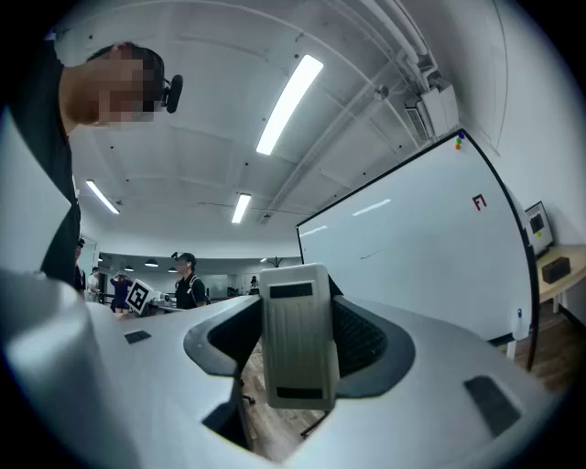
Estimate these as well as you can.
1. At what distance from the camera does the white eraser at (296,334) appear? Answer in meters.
~0.081 meters
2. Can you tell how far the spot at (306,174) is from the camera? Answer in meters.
~2.996 meters
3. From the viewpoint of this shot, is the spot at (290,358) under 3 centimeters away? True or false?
false
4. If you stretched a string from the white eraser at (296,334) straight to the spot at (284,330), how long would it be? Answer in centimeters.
~0.9 centimeters
